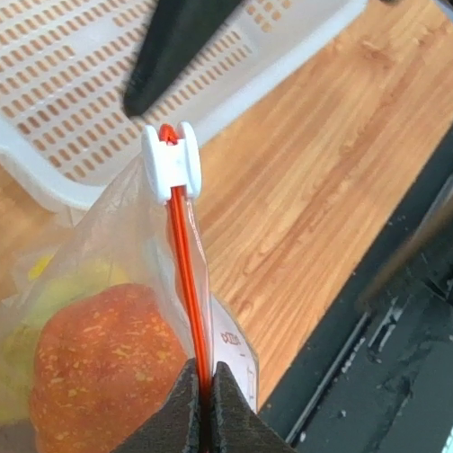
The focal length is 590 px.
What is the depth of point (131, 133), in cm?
45.4
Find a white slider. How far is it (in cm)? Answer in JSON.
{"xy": [172, 161], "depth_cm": 11.5}
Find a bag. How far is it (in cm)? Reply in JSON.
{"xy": [84, 345], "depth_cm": 15.1}
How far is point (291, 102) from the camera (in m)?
0.547
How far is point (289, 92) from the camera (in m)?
0.549
